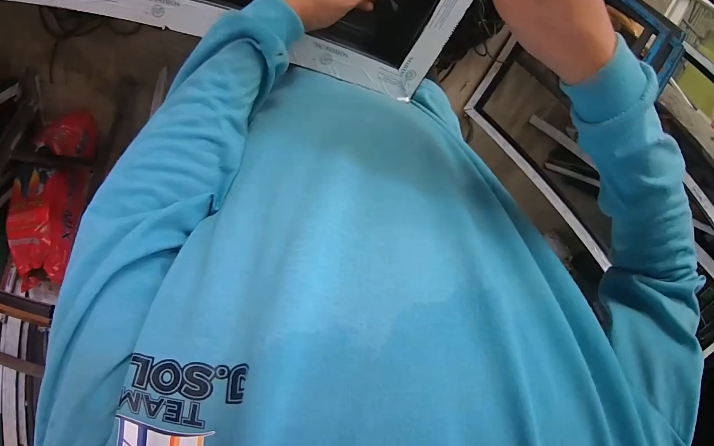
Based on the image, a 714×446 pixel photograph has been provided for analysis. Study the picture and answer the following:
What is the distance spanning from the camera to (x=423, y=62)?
1.285 ft

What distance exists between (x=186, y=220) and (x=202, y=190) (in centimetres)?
2.7

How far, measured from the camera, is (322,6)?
0.817 ft

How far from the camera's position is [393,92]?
418 millimetres

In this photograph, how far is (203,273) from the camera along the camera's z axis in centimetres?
20.3

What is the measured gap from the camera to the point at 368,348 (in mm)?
175

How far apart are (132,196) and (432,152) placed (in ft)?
0.793

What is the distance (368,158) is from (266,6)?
156 millimetres

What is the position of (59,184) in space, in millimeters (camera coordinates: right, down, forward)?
(-1101, -91, 932)

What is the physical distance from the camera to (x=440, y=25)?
1.162 feet

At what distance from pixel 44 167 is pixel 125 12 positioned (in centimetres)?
112.5

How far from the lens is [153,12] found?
25.9 centimetres

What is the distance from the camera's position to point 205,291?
0.628ft

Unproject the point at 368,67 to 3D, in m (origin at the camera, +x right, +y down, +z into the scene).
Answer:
(0.015, -0.183, 0.384)

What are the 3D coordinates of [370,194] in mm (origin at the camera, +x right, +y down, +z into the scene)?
(9, -19, 230)

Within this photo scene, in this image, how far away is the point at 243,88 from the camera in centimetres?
24.8
